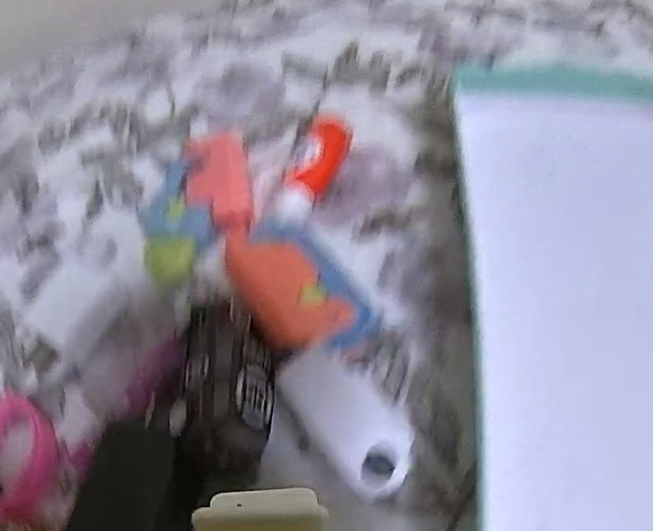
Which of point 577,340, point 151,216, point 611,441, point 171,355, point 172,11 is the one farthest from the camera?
point 172,11

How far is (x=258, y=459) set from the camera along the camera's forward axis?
0.193 m

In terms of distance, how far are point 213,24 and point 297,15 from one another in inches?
3.09

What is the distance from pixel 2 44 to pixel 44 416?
1.694 feet

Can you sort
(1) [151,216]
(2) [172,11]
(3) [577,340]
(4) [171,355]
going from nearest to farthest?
(3) [577,340] < (4) [171,355] < (1) [151,216] < (2) [172,11]

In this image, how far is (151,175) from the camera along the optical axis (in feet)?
1.087

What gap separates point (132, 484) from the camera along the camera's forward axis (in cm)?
17.9

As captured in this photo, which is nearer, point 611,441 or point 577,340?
point 611,441

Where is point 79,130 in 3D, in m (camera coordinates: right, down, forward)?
(-0.184, -0.116, 0.403)

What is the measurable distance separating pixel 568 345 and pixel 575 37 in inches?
9.89

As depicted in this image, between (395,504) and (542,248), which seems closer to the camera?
(395,504)

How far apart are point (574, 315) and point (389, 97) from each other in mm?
175

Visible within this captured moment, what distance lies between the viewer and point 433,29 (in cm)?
37.0

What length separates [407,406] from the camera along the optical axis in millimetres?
205

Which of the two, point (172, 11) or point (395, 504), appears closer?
point (395, 504)

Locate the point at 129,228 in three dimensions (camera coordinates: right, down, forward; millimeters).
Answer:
(-110, -25, 309)

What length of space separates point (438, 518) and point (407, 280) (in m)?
0.103

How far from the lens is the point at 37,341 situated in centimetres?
27.3

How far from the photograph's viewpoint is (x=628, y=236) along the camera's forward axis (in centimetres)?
23.1

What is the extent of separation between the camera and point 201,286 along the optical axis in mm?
266

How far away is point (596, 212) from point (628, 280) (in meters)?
0.039

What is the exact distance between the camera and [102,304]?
251 millimetres

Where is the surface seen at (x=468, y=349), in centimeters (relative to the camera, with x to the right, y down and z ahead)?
(5.6, 3.1, 21.6)
